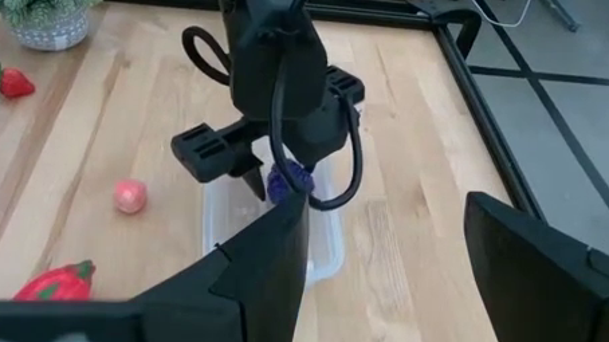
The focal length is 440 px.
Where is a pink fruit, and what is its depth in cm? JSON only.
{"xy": [132, 195], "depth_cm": 41.9}
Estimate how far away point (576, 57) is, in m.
2.60
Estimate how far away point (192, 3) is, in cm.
69.3
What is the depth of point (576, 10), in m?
3.10
